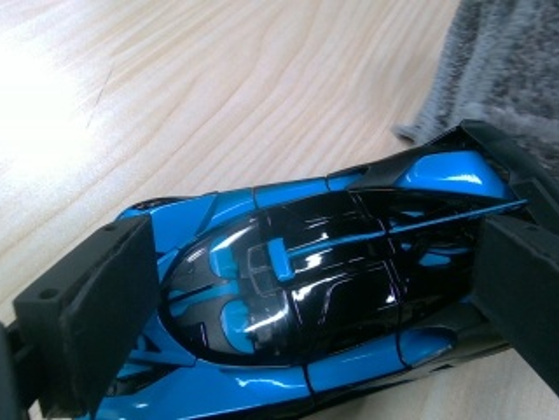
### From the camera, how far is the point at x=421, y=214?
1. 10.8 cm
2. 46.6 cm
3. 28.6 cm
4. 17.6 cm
1

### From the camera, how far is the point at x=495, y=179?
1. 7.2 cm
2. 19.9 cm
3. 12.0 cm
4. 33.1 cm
3

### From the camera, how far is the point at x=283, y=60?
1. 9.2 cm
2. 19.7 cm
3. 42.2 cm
2

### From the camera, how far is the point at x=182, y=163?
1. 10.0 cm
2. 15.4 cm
2

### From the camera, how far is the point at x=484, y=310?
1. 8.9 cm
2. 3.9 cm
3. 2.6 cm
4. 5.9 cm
1

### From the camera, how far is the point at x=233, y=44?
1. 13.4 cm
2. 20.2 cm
2

